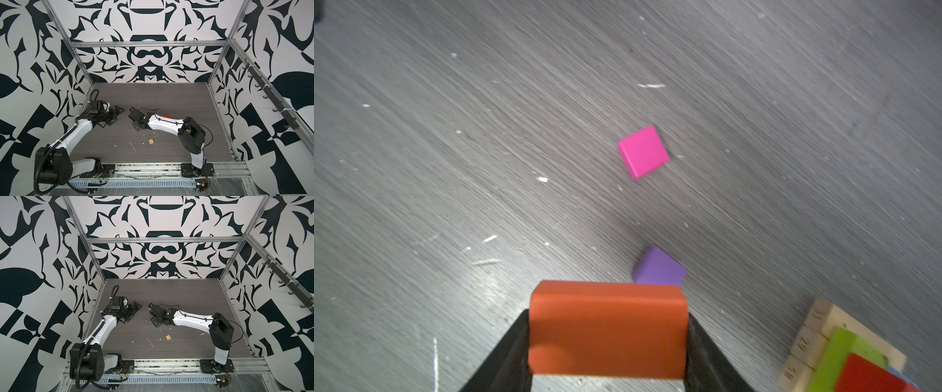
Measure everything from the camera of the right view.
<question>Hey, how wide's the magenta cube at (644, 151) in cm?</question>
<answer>~3.2cm.</answer>
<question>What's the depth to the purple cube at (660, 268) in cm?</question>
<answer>~15.9cm.</answer>
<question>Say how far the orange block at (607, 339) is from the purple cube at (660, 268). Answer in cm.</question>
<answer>~8.6cm.</answer>
